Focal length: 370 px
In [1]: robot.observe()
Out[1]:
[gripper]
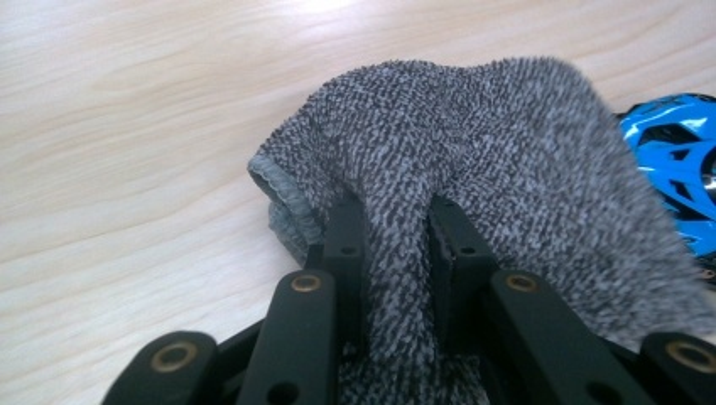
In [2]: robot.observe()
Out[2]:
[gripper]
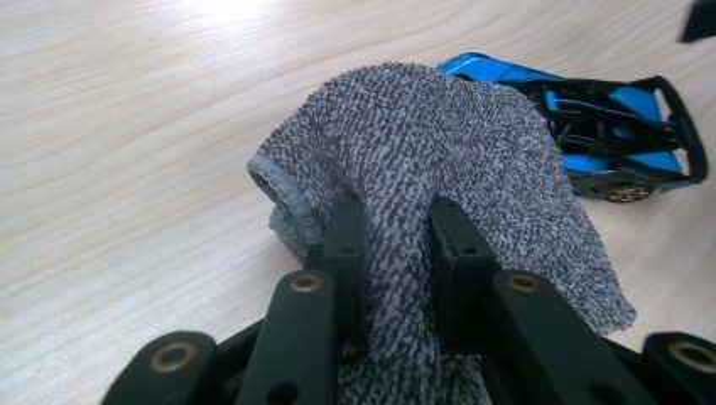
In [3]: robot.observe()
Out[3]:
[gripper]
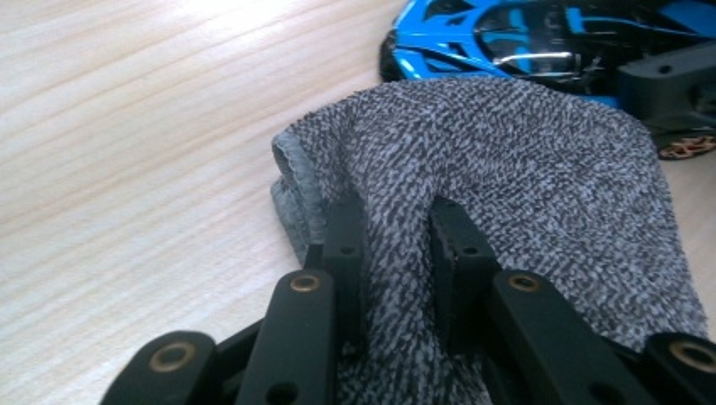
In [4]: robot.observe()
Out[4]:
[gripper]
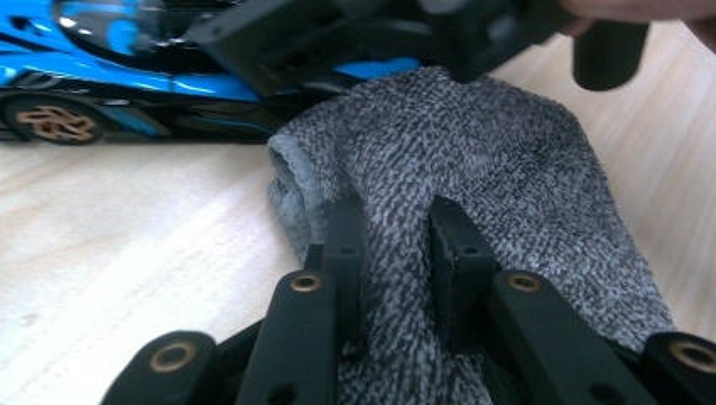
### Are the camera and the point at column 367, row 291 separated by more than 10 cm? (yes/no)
no

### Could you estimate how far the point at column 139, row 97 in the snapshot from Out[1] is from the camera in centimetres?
14.5

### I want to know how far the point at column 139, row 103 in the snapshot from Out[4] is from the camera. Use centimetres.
10.2

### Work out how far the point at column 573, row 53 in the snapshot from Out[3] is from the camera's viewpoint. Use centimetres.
12.7

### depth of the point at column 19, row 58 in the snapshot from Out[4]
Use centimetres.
9.6

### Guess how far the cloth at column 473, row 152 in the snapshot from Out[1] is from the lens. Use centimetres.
10.0

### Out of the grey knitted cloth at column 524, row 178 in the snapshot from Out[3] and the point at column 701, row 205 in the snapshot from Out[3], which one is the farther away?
point at column 701, row 205 in the snapshot from Out[3]

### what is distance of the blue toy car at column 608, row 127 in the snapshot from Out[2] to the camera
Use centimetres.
18.1

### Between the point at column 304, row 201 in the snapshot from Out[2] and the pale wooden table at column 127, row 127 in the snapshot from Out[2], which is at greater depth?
pale wooden table at column 127, row 127 in the snapshot from Out[2]

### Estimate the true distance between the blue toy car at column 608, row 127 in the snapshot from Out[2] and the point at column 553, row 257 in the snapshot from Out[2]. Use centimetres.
13.1

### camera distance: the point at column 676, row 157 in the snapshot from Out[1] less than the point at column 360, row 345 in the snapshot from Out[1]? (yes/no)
no

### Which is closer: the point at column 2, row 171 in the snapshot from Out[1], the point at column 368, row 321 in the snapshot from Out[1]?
point at column 368, row 321 in the snapshot from Out[1]

